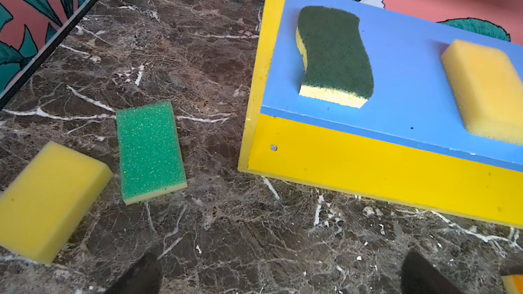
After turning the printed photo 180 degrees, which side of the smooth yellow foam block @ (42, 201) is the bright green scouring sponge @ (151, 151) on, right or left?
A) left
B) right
A)
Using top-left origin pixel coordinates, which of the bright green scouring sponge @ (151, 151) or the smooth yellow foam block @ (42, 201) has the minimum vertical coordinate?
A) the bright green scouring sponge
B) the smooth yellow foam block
A)
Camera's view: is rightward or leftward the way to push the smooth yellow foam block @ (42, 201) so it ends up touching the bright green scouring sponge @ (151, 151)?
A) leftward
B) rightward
B)
